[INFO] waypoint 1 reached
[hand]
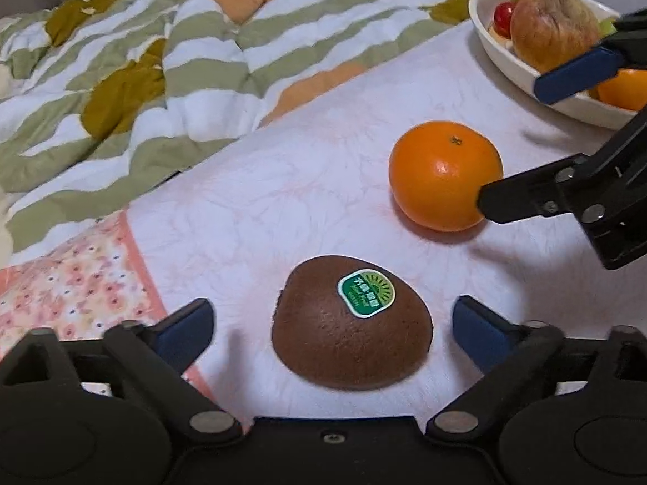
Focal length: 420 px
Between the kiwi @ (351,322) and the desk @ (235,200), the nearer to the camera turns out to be the kiwi.
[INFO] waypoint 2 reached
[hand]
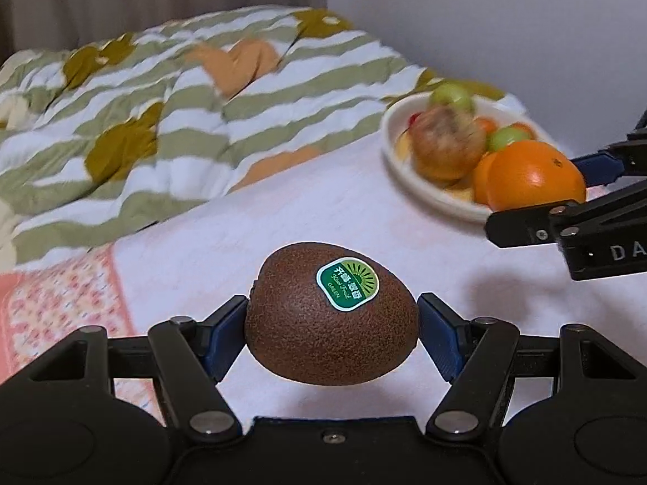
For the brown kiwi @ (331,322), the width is 5.9 cm.
